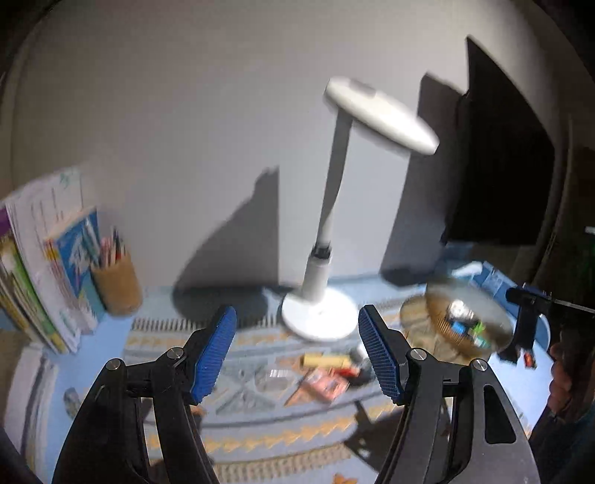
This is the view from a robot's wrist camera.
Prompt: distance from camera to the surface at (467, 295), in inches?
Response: 19.4 inches.

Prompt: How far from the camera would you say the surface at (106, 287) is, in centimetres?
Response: 32.9 centimetres.

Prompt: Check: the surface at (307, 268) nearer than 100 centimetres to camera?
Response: Yes.

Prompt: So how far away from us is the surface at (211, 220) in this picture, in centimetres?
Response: 42.0 centimetres.

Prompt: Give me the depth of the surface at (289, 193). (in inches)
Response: 17.0 inches.

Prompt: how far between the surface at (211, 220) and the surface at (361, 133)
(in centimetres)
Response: 34.4 centimetres.

